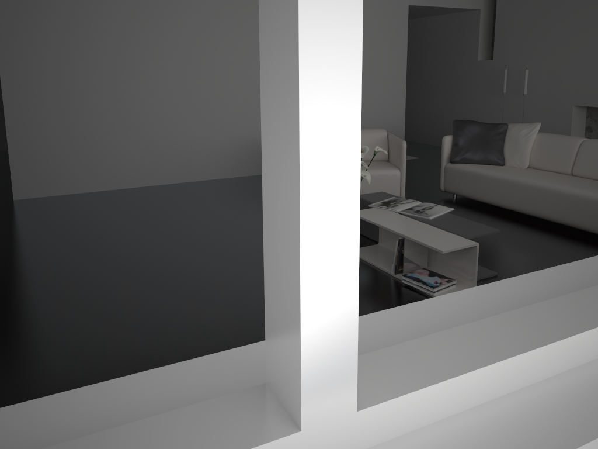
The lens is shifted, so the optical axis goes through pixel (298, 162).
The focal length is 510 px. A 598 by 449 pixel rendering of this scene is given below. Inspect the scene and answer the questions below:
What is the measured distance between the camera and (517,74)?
7.50 metres

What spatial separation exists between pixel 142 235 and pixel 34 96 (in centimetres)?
230

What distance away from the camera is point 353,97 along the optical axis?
58 centimetres

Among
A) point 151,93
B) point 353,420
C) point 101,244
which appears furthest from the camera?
point 151,93

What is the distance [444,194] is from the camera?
18.5 feet

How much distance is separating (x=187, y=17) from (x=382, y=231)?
3.63 m

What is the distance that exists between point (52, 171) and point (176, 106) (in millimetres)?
1538

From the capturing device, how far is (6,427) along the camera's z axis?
2.37ft

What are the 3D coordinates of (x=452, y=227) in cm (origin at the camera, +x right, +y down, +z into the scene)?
(103, 43, 344)

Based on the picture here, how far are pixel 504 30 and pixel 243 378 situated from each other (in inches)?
309

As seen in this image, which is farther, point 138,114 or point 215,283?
point 138,114

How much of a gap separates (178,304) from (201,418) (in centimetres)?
252

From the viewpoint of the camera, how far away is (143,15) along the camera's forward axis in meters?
5.83

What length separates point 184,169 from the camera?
6.31 m

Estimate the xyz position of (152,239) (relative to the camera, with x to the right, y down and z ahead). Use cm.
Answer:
(-120, 63, 422)

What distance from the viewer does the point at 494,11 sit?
320 inches

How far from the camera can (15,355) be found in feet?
8.24

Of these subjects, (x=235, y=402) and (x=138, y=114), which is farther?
(x=138, y=114)

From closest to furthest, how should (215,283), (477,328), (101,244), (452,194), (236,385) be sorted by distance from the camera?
(236,385), (477,328), (215,283), (101,244), (452,194)

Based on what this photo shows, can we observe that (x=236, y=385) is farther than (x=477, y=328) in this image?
No

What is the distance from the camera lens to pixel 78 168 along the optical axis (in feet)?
19.0

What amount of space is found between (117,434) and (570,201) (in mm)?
4370

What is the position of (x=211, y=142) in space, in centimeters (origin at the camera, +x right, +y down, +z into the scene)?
(-110, -25, 641)
